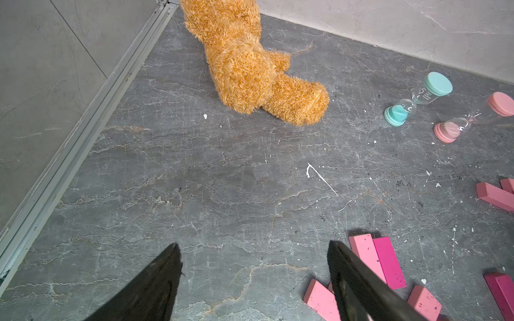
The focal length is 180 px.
Q: The light pink block located at column 361, row 242: left or right of the hand?
[A] left
[B] right
A: B
Q: How far would my fingertips travel in a straight line to get to the dusty-pink rectangular block located at column 318, row 298?
[A] 197 millimeters
[B] 360 millimeters
A: A
Q: how far do I still have to push forward to be even with the light pink block located at column 361, row 242
[A] 115 millimeters
[B] 165 millimeters
A: A
